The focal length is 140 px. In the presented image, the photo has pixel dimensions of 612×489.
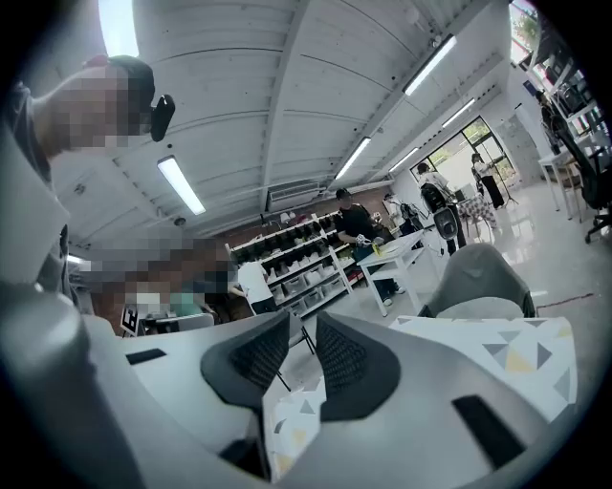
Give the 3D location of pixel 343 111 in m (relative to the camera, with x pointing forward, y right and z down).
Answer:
(1.817, 0.591, -2.088)

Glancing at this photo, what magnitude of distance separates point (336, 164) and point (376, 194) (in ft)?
7.83

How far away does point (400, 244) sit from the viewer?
1498 millimetres

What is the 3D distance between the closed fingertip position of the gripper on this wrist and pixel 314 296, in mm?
2936

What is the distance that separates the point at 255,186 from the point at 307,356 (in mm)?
3078

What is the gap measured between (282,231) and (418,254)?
2.41 meters

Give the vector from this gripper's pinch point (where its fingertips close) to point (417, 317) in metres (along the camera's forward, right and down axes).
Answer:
(0.378, 0.477, 0.273)

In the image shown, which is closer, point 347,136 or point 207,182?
point 207,182

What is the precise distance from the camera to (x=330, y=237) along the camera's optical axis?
3.28 m

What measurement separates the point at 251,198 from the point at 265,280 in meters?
1.90

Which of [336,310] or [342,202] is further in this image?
[336,310]

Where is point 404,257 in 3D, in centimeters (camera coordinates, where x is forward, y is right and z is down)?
(157.0, 120.2, 19.9)

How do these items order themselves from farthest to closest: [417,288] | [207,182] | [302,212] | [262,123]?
[302,212] → [207,182] → [417,288] → [262,123]

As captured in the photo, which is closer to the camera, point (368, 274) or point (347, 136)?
point (368, 274)

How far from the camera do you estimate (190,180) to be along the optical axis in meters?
1.79

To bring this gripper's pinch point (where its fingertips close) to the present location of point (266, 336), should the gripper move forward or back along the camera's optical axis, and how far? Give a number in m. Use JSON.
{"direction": "back", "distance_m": 0.030}

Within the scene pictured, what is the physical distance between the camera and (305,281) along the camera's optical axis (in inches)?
109.44

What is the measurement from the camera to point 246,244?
2671 mm

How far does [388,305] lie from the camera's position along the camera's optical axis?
1785 millimetres

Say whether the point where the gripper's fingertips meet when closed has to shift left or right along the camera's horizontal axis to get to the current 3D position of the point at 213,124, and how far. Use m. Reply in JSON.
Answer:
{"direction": "left", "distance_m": 1.073}

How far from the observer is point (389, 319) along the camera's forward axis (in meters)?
1.49

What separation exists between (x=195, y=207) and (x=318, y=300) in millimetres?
2777

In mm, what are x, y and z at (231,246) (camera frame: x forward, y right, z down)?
(3108, -1725, 132)

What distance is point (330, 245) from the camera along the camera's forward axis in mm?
3167

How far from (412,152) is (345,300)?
454.4 centimetres

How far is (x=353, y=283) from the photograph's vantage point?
3.12m

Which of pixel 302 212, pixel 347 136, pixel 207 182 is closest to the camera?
pixel 207 182
